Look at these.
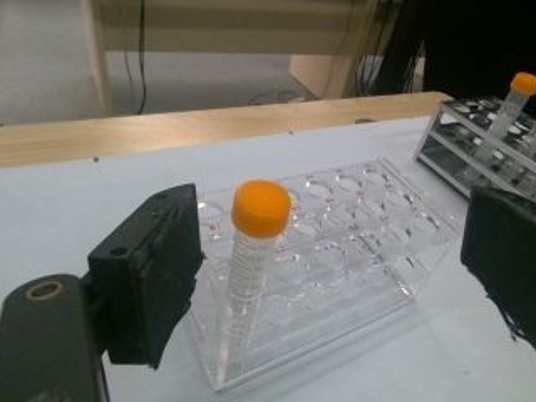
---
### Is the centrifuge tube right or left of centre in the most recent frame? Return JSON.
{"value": "right"}

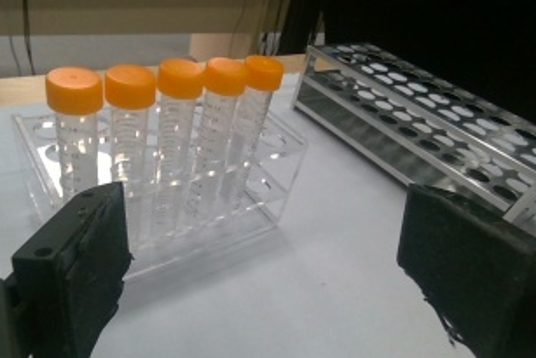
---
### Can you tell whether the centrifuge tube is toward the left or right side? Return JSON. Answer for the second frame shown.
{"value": "left"}

